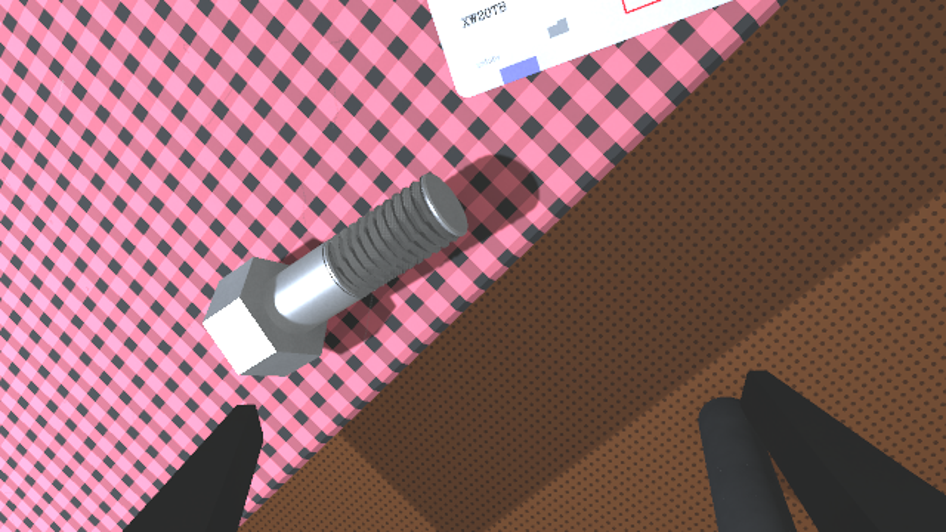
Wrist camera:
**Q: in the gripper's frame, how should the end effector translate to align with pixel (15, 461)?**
Left: 7.6 in; down: 4.6 in.

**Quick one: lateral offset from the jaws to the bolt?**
Left: 1.7 in.

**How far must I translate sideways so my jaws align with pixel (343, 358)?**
Left: 1.7 in.

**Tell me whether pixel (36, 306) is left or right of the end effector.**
Left.

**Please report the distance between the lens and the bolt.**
6.5 in.

